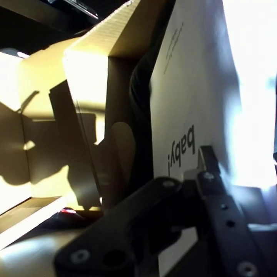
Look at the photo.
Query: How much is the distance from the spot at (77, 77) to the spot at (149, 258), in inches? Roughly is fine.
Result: approx. 12 in
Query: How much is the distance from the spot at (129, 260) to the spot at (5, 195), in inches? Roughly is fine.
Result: approx. 34 in
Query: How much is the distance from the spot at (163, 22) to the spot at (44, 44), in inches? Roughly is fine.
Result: approx. 26 in
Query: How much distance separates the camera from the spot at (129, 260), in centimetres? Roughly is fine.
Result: approx. 9 cm
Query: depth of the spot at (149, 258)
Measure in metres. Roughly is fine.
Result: approx. 0.11 m
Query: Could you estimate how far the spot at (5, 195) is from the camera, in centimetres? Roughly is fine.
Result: approx. 85 cm
